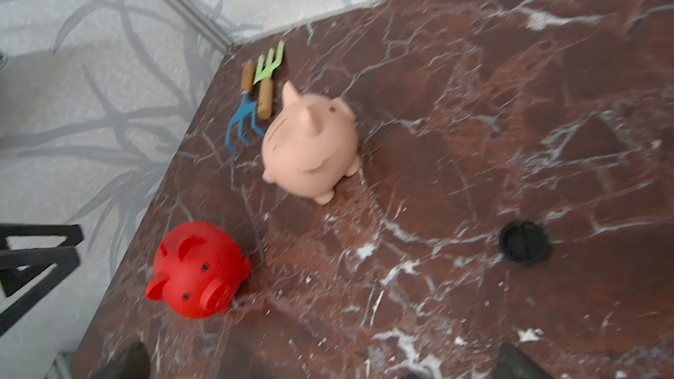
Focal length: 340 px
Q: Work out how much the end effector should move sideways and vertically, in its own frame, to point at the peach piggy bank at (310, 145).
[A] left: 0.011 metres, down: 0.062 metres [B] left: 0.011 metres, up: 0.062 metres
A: A
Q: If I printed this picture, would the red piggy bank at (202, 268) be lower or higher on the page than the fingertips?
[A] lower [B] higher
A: B
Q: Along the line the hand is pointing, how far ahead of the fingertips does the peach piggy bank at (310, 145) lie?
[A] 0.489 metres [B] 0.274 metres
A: B
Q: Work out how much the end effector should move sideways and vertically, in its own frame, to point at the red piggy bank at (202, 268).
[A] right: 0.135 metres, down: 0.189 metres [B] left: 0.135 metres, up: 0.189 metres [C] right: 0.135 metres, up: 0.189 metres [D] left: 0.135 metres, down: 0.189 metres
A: D
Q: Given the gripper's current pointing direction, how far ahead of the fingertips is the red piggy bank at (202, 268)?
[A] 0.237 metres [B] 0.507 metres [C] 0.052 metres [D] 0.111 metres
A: A
